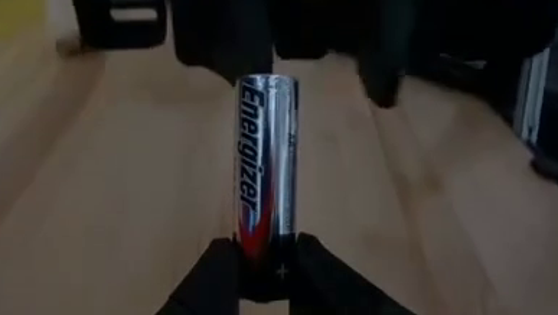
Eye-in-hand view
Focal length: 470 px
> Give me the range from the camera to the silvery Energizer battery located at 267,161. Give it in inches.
3.8 inches
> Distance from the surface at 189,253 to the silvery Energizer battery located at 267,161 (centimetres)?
16.2 centimetres
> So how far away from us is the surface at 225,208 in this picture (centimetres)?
28.5 centimetres
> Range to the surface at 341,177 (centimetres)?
36.8 centimetres
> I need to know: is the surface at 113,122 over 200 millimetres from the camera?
yep
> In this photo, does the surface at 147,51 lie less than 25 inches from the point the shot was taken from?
yep
